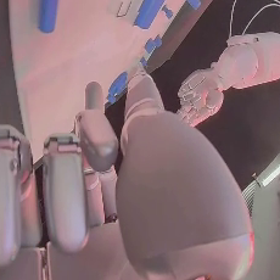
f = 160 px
- sensor-to-block located at (151,0) distance: 16.4 centimetres.
- point (258,124) z-depth: 93.9 centimetres.
- camera depth of point (169,12): 24.2 centimetres.
